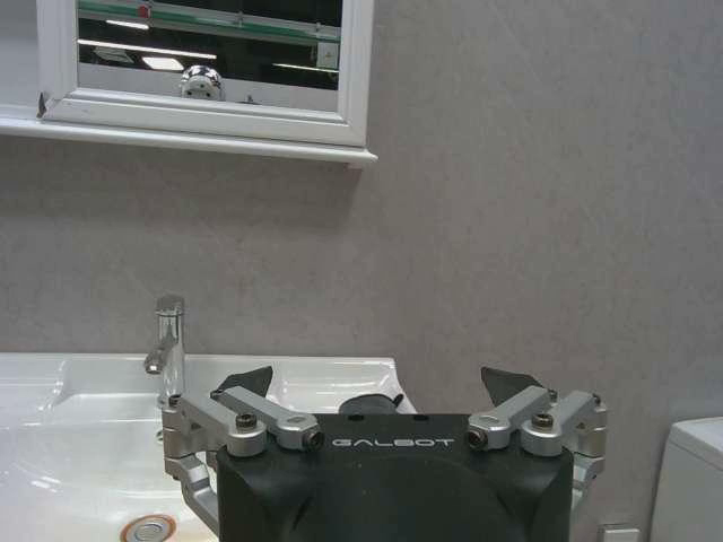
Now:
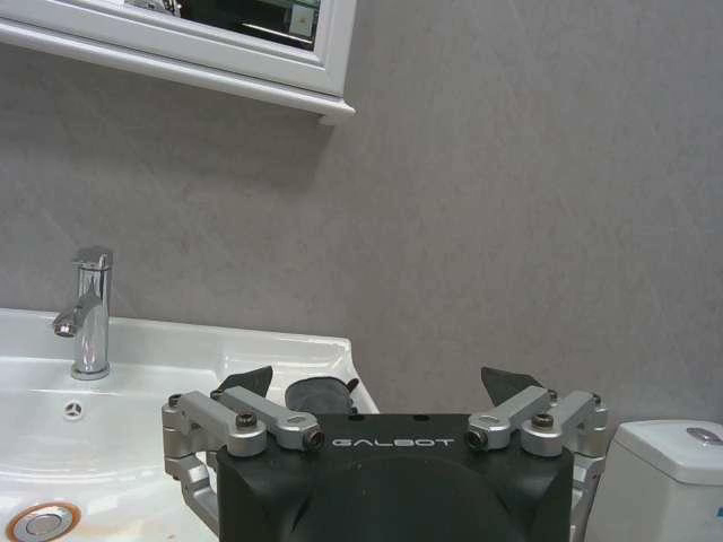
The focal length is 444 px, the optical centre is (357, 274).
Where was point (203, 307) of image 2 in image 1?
[262, 340]
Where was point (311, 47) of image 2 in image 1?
[335, 109]
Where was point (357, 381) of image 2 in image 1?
[402, 396]
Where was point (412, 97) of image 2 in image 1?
[430, 135]
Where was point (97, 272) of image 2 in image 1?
[173, 317]
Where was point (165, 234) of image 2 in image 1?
[224, 279]
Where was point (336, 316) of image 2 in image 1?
[379, 338]
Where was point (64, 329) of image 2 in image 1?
[153, 367]
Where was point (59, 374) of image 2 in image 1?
[148, 406]
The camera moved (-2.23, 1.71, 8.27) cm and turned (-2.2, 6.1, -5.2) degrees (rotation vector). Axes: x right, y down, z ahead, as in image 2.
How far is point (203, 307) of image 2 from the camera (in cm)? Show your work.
Match in image 1: (262, 340)
Lens distortion: small
Without the rotation = (262, 340) rotated by (2.2, -6.1, 5.2) degrees = (207, 313)
Shift in y = 313 - 307 = 6 px, too small to triangulate
Depth ≈ 74.9 cm
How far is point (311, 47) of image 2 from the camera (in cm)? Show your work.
Match in image 1: (335, 109)
Lens distortion: small
Without the rotation = (335, 109) rotated by (2.2, -6.1, 5.2) degrees = (303, 84)
Shift in y = 84 - 47 = 37 px
Pixels from centre = 84 - 274 = -190 px
Depth = (focal length · move down - pixels from centre · move ahead) / shift = (444 · 1.71 - (-190) · 8.27) / 37 = (759.24 - (-1571.3)) / 37 = 2330.54 / 37 = 63.0 cm
